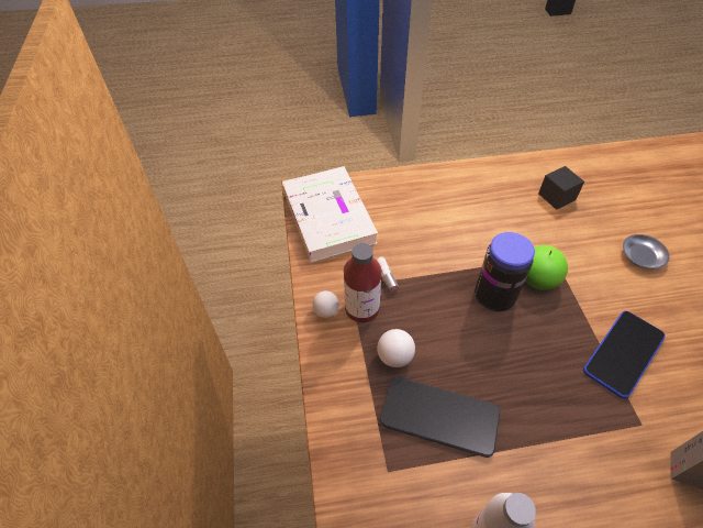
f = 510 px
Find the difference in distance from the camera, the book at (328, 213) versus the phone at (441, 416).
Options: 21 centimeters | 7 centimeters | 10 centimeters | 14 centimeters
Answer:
21 centimeters
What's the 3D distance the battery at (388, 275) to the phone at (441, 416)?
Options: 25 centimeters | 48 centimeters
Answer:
25 centimeters
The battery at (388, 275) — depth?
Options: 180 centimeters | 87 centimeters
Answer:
87 centimeters
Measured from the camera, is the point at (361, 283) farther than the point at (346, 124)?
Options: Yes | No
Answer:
No
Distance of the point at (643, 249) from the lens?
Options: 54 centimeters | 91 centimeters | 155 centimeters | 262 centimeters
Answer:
91 centimeters
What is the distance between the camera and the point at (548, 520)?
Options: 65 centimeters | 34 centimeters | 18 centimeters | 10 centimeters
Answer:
65 centimeters
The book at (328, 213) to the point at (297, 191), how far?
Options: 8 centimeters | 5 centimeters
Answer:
8 centimeters
